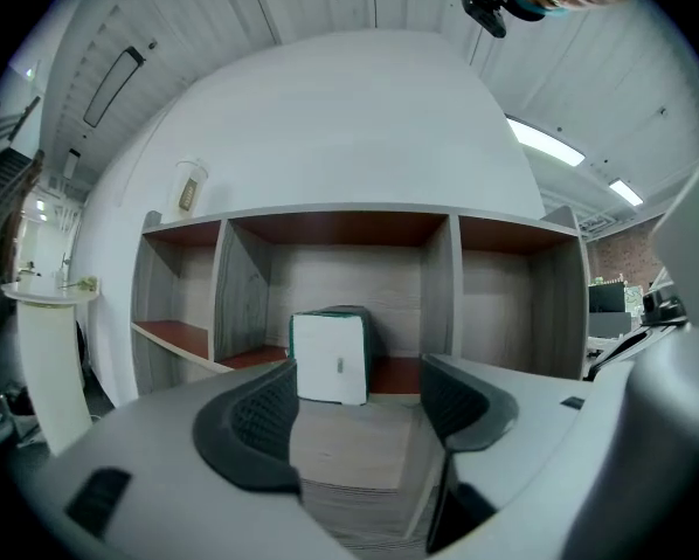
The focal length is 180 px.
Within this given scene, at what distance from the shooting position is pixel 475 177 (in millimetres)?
321

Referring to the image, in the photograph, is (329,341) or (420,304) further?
(420,304)

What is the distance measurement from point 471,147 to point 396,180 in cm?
24.6

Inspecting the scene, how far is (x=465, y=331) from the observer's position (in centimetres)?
28.6

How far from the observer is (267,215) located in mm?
221

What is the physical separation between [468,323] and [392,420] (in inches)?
9.24

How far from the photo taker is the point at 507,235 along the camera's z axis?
0.693ft

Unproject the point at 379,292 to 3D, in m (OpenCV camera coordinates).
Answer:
(0.054, 0.024, 0.318)

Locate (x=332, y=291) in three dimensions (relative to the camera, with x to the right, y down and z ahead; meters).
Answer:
(-0.032, 0.022, 0.329)

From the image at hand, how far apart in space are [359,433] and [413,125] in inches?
28.60

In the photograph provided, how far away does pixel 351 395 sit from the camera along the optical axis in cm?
14.9

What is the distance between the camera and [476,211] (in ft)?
0.595

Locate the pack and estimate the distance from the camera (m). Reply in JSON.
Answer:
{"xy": [330, 355], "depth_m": 0.156}

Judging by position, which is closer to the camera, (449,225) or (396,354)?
(449,225)

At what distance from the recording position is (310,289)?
335 mm

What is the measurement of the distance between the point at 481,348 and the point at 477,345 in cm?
1.1

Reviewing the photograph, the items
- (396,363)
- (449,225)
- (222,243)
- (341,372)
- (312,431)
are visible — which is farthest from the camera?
(312,431)

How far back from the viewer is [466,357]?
279 mm
